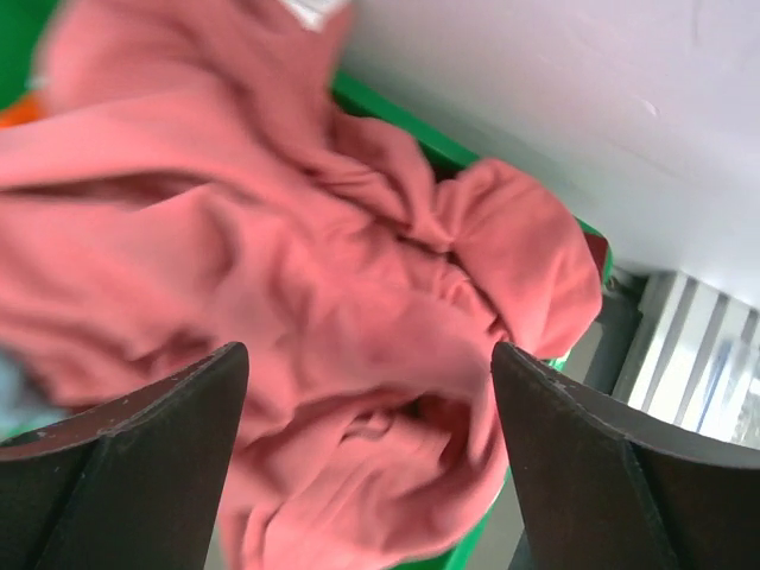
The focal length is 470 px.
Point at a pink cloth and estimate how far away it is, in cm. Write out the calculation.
Pixel: (196, 204)
Opposite edges: (41, 64), (502, 479)
Apparent span = sqrt((502 - 41)**2 + (479 - 64)**2) = 620 px
Actual span ~ 25.1 cm
Distance from the camera = focal length * actual span / apparent span = 470 * 25.1 / 620 = 19.0 cm
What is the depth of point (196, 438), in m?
0.104
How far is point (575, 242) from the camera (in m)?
0.247
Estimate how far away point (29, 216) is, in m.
0.169
